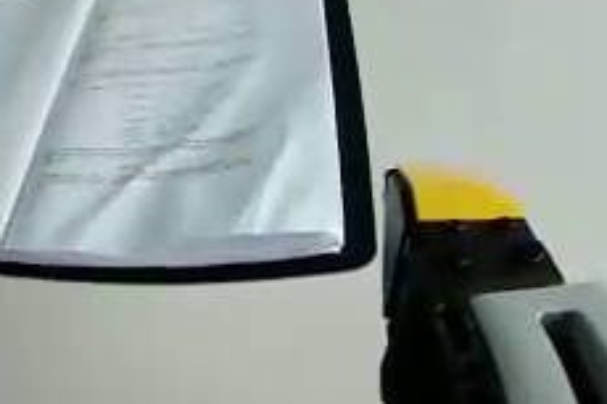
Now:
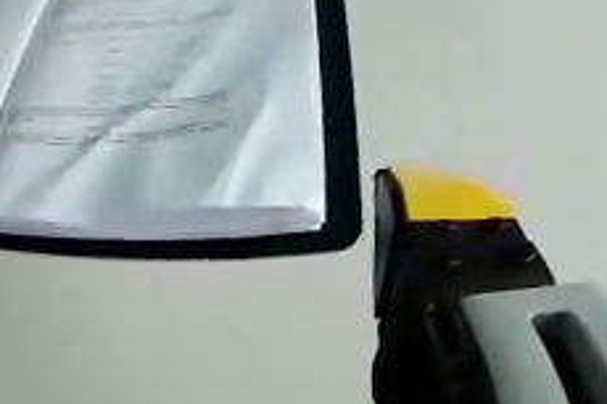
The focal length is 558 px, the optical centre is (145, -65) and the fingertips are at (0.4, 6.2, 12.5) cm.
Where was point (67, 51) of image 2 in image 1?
[95, 97]
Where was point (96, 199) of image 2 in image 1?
[132, 231]
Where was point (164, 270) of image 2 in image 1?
[195, 293]
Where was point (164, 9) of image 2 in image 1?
[186, 56]
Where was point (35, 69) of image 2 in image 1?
[66, 114]
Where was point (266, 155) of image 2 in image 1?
[289, 188]
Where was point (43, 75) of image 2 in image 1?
[74, 119]
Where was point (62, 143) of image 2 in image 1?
[97, 182]
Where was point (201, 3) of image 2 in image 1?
[221, 51]
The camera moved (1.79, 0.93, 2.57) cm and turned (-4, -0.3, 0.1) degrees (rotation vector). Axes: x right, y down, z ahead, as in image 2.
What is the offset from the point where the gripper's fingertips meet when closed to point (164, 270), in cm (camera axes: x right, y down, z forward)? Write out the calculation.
In image 1: (195, 293)
Lens distortion: too large to triangulate
Depth ≈ 20.4 cm
Right of the camera ≈ 0.8 cm
Down from the camera ≈ 14.1 cm
Offset = (right, down, depth) - fingertips = (0.8, 14.1, 20.4) - (0.4, 6.2, 12.5) = (0.4, 7.9, 7.9) cm
Between the fingers? no
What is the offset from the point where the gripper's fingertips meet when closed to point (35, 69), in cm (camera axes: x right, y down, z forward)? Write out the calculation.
In image 1: (66, 114)
Lens distortion: small
Without the rotation = (66, 114) rotated by (4, 0.3, -0.1) degrees = (71, 72)
Shift in x = 71 - 35 = 36 px
Pixels from centre = 71 - 145 = -74 px
Depth = (focal length * move right - pixels from centre * move ahead) / shift = (558 * 1.79 - (-74) * 2.57) / 36 = (998.82 - (-190.18)) / 36 = 1189 / 36 = 33.0 cm
Right of the camera ≈ -6.8 cm
Down from the camera ≈ 8.3 cm
Offset = (right, down, depth) - fingertips = (-6.8, 8.3, 33.0) - (0.4, 6.2, 12.5) = (-7.2, 2.1, 20.5) cm
Between the fingers? no
